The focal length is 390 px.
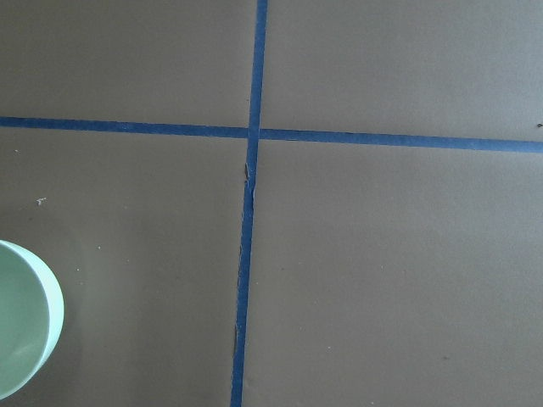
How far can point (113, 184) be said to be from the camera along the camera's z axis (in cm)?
37.1

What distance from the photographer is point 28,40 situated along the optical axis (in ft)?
1.25

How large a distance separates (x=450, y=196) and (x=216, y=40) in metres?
0.26

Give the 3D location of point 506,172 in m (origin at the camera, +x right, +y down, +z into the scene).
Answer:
(0.211, -0.027, 0.355)

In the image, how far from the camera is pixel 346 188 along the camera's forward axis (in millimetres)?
360

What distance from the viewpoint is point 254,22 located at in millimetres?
371

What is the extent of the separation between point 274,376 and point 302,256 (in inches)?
4.38

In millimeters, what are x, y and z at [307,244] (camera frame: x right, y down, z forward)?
(32, 39, 360)

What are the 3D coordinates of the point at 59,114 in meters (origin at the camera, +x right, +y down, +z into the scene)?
(-0.204, -0.085, 0.376)

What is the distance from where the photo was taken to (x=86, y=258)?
1.211 feet

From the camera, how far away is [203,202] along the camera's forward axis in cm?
36.6

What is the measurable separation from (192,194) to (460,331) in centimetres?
27.3

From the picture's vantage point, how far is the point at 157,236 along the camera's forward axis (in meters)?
0.37

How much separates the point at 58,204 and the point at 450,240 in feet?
1.20

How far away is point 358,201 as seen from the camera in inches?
14.15

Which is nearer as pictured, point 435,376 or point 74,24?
point 435,376

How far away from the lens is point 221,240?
1.193 feet

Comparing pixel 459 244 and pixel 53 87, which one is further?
pixel 53 87

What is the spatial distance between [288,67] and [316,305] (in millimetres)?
222

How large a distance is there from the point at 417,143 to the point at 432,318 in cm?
15.9

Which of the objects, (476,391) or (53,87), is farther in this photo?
(53,87)
